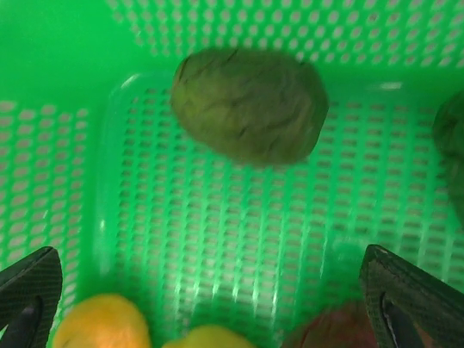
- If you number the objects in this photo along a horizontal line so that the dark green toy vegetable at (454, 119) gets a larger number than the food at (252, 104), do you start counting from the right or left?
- left
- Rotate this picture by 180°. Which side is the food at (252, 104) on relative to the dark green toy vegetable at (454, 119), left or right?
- right
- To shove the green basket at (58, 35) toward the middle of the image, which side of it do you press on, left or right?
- left
